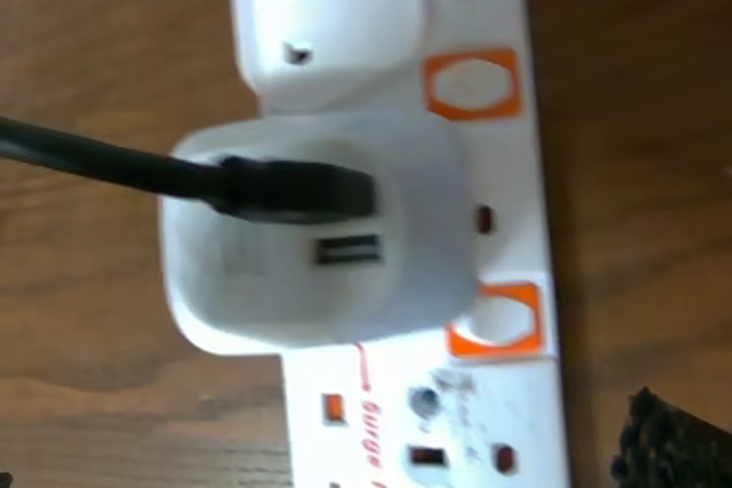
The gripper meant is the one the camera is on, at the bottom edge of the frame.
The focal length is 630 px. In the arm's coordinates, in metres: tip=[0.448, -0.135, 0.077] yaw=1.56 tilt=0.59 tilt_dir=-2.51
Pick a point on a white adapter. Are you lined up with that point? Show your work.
White adapter: pixel (279, 287)
Spot straight below the gripper: (373, 399)
Error right in the picture: about -0.010 m
Error up in the picture: about 0.027 m
Picture right, in the arm's axes = (cos(yaw), sin(yaw)) = (cos(1.56), sin(1.56)) = (0.011, 1.000)
Picture up, in the arm's axes = (-sin(yaw), cos(yaw)) = (-1.000, 0.011)
Move = error right * picture right + error up * picture up = -0.010 * (0.011, 1.000) + 0.027 * (-1.000, 0.011) = (-0.027, -0.010) m
Target = tip + move = (0.448, -0.135) + (-0.027, -0.010) = (0.421, -0.145) m
Distance to move = sqrt((-0.027)^2 + (-0.010)^2) = 0.029 m
Lined up (within 0.02 m)? 0.029 >= 0.02, so no
